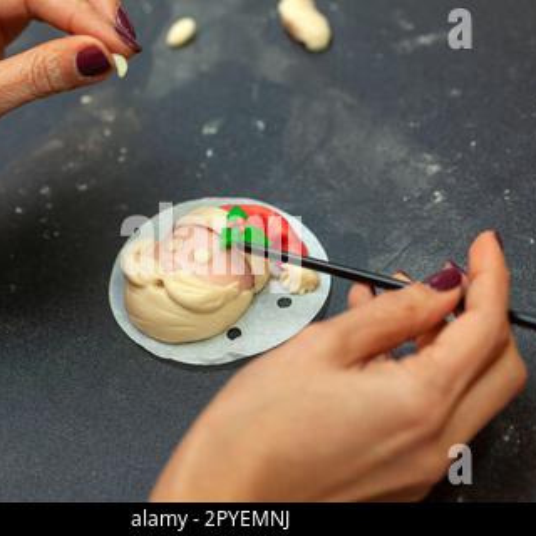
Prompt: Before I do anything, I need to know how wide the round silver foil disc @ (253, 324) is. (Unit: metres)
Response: Approx. 0.080 meters

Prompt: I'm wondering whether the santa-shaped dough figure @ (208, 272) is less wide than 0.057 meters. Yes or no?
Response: Yes

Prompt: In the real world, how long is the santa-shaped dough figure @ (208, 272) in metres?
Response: Approx. 0.068 meters

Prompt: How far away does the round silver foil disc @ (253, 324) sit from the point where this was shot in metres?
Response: Approx. 0.453 meters

